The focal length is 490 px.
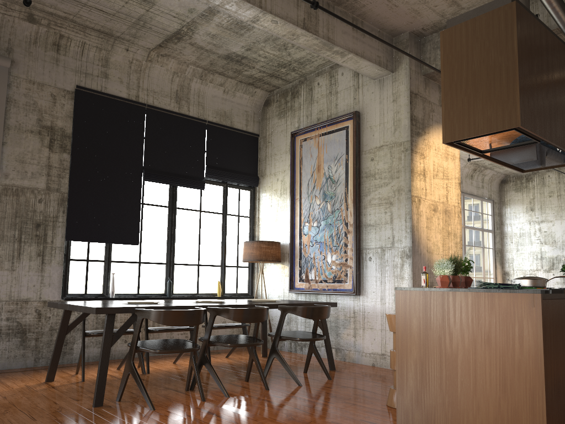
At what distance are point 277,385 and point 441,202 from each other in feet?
13.3

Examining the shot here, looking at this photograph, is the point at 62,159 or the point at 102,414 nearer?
the point at 102,414

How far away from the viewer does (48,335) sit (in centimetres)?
735

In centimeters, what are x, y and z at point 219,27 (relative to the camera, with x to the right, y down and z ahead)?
(-100, -316, 771)

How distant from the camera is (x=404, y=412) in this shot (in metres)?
4.24

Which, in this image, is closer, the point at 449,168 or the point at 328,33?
the point at 328,33

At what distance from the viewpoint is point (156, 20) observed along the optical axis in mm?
7516

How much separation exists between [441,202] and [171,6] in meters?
5.16

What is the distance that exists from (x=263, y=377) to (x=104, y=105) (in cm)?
525

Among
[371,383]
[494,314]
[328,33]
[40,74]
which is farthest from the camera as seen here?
[40,74]

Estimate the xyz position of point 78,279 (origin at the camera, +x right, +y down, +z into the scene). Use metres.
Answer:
(-3.26, 0.82, 7.79)

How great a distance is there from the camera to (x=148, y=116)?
28.7 ft

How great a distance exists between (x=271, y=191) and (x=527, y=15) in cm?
647

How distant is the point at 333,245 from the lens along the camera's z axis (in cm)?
850

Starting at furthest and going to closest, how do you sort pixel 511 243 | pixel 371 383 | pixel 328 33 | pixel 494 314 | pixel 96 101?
1. pixel 511 243
2. pixel 96 101
3. pixel 328 33
4. pixel 371 383
5. pixel 494 314

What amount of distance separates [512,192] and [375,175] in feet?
38.0

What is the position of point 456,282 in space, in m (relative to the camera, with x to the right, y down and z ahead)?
(1.66, 0.52, 4.67)

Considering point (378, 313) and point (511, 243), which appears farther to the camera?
point (511, 243)

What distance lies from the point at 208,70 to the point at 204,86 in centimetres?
35

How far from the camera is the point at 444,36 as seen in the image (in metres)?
4.33

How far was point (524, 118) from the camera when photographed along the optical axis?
3818 mm

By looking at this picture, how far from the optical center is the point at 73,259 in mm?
7757

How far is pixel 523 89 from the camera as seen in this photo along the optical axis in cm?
385
